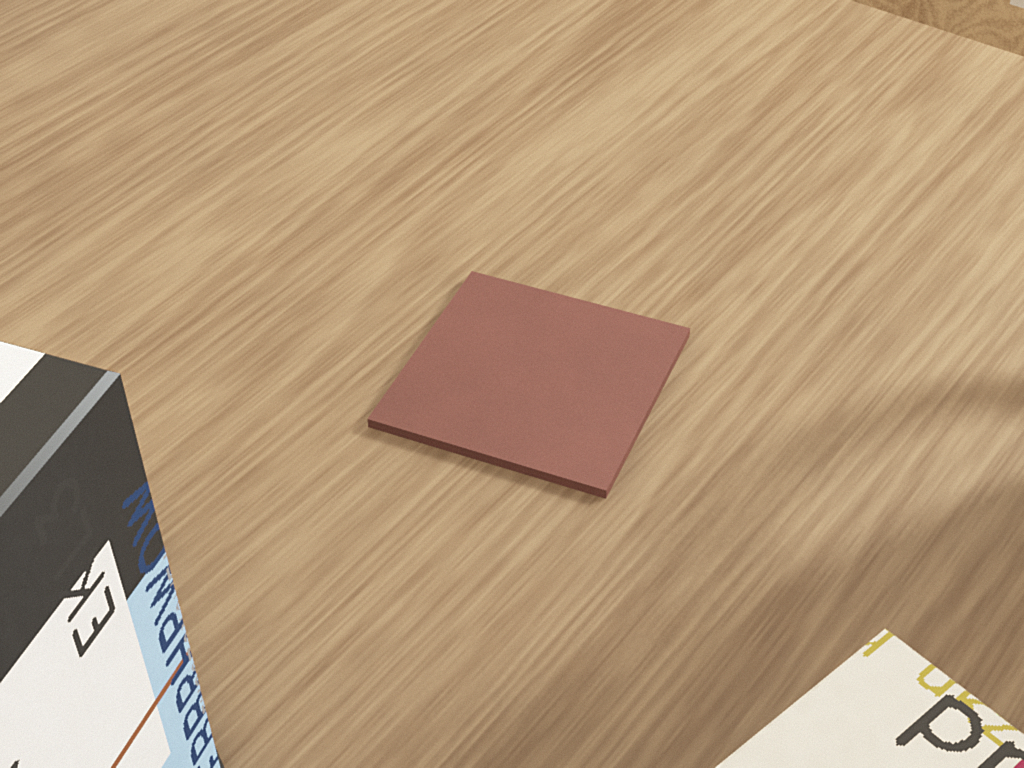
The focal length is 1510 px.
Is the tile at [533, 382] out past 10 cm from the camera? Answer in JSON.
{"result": true}

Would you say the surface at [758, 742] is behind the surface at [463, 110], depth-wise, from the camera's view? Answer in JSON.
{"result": false}

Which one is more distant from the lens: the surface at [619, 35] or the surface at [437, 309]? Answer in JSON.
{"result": "surface at [619, 35]"}

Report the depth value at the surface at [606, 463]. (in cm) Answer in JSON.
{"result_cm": 32.4}

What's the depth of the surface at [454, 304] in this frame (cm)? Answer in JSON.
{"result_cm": 36.3}

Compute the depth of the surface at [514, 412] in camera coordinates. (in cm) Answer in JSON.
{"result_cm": 33.6}

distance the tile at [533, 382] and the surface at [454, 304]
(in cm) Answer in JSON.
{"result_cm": 3.3}

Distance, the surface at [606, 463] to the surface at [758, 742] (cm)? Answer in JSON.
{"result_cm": 9.2}

